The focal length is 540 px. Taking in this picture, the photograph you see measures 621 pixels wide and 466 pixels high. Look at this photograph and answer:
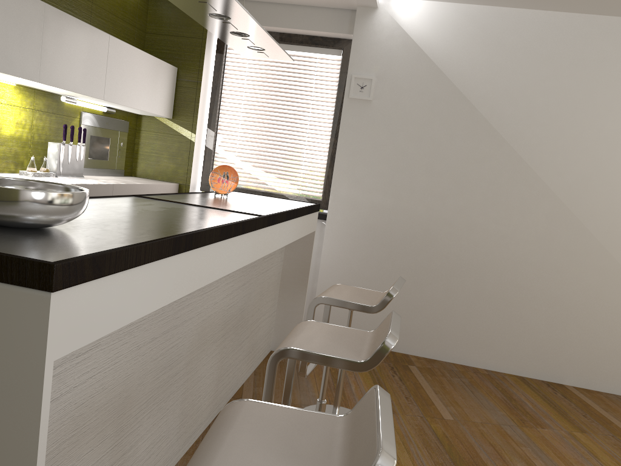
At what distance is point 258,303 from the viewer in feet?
11.1

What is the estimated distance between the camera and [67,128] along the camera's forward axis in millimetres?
3814

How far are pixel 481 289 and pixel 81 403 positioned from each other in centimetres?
334

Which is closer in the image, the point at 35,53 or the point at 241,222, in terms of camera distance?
the point at 241,222

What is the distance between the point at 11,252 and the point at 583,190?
13.0 ft

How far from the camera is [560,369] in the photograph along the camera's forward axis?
4161 millimetres

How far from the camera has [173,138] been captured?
15.4ft

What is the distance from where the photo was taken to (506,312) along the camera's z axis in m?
4.20

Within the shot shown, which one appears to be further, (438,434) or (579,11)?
(579,11)

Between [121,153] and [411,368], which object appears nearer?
[411,368]

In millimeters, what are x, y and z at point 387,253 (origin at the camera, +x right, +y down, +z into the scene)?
(621, 163, 4320)

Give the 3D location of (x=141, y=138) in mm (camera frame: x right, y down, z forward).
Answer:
(-1487, -830, 4734)

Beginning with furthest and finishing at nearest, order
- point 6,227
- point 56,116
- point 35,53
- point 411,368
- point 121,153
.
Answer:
point 121,153, point 411,368, point 56,116, point 35,53, point 6,227

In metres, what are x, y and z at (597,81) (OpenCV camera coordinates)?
(2.10, -1.11, 3.93)

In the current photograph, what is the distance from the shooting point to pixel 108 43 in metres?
3.56

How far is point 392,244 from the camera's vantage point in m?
4.31

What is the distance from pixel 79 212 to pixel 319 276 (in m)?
3.18

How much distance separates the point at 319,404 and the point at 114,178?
9.29 feet

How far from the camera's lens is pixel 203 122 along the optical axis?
15.6ft

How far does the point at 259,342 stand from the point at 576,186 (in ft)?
8.52

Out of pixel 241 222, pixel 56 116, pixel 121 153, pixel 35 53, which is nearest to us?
pixel 241 222

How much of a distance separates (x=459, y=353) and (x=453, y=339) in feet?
0.40

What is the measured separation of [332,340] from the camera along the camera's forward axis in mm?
2040
